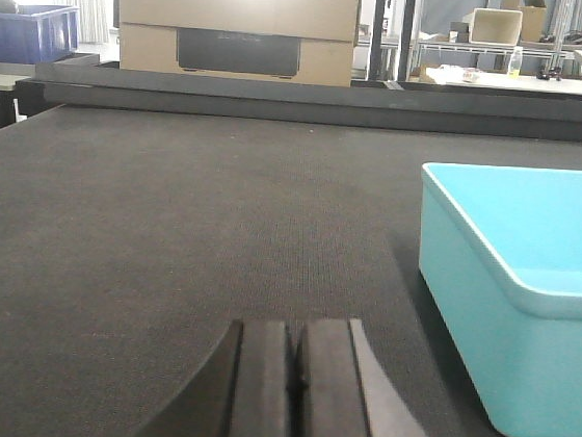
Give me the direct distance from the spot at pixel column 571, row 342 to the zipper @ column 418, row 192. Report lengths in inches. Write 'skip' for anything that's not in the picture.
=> skip
Need the closer of the dark blue bin and the spot at pixel column 328, row 279 to the camera. Write 'skip' for anything that's not in the picture.
=> the spot at pixel column 328, row 279
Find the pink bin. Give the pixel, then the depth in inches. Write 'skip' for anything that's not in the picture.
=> skip
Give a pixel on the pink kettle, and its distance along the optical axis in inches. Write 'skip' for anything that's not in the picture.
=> skip
What distance separates the spot at pixel column 323, row 173 from the camera? Report lengths in inches.
=> 28.2in
